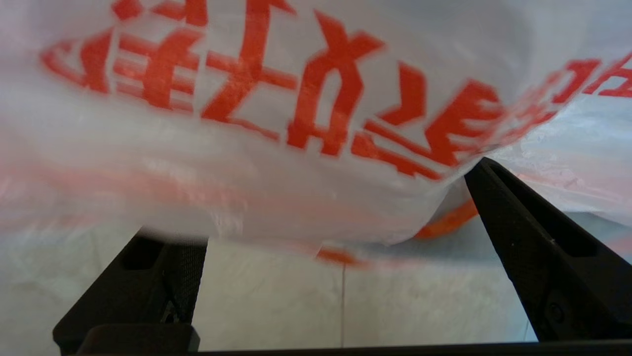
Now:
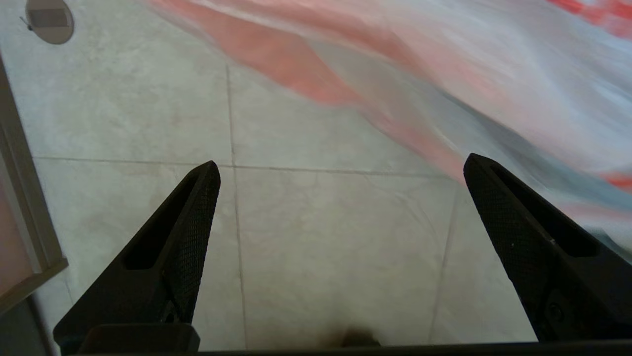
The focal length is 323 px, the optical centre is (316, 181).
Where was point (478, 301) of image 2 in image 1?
[382, 327]
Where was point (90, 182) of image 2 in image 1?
out of view
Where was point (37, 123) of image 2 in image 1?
out of view
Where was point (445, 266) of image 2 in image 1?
[344, 297]
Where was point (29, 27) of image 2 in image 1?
out of view
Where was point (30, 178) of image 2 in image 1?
out of view
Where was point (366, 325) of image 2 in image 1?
out of view
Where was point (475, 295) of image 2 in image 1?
[378, 322]
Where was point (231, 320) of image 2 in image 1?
out of view
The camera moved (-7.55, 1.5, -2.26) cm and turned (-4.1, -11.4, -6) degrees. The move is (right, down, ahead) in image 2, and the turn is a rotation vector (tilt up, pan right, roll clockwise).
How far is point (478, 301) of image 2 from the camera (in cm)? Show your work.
Same point in image 1: (382, 327)
Lens distortion: small
With the camera's turn undone = (382, 327) rotated by (4.1, 11.4, 6) degrees = (434, 317)
Parallax in x = 434 - 478 = -44 px
Pixels from centre = 434 - 316 = 118 px
Depth = (focal length · move right - pixels from centre · move ahead) / parallax = (323 · (-7.55) - 118 · (-2.26)) / (-44) = (-2438.65 - (-266.68)) / (-44) = -2171.97 / (-44) = 49.4 cm
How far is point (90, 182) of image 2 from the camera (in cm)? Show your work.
Same point in image 1: out of view, so can't triangulate
Estimated depth ≈ 47.9 cm
